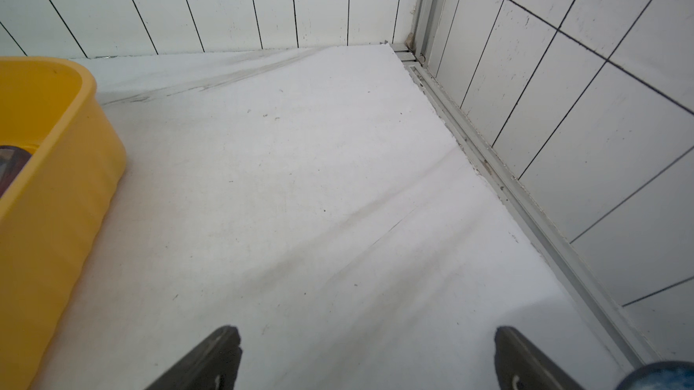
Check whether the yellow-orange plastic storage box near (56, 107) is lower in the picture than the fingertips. no
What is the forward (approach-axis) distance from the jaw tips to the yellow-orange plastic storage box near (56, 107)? 14.0 centimetres
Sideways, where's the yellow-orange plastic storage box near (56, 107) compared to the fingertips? 23.8 centimetres to the left
